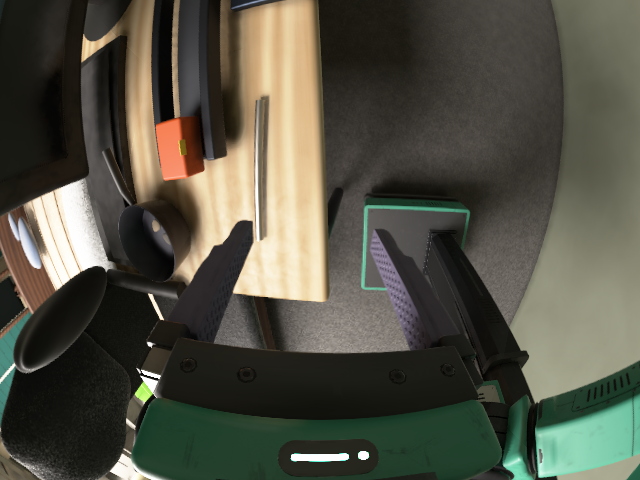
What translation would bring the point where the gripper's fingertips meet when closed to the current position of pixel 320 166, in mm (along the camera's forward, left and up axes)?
(245, -5, 122)

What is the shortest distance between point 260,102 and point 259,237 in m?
0.248

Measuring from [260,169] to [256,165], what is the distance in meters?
0.010

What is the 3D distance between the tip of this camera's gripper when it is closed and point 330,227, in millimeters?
581

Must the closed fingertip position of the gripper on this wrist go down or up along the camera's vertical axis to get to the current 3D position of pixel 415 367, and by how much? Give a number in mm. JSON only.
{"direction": "down", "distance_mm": 37}

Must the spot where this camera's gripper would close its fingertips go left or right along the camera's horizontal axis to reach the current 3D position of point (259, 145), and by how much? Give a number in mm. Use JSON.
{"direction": "left", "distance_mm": 98}

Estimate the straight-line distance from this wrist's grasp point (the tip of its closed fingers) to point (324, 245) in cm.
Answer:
31.0

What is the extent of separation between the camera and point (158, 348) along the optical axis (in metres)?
0.061

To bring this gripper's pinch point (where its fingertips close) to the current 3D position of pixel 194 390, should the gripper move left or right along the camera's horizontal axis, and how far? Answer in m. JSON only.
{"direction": "left", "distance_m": 0.024}

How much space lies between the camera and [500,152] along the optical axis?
937mm

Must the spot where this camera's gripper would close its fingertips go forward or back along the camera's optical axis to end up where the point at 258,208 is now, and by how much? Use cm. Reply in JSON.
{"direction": "forward", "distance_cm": 27.7}

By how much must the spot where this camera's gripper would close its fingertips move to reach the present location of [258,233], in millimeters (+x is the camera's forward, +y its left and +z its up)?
(299, 113, 9)

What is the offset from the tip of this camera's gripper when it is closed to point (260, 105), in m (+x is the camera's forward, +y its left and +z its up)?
(0.196, 0.094, 0.219)

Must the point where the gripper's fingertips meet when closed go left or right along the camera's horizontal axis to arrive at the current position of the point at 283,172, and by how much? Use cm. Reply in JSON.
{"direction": "left", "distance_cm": 5.9}

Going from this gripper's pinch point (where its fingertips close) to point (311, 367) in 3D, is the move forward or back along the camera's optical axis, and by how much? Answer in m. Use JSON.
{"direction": "back", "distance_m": 0.112}

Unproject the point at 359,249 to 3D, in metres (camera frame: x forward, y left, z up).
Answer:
(1.287, -0.205, -0.049)

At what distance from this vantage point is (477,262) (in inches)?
47.20

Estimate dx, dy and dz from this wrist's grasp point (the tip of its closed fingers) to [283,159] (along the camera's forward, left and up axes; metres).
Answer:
(0.246, 0.058, 0.136)

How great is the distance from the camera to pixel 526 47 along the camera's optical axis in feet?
2.157
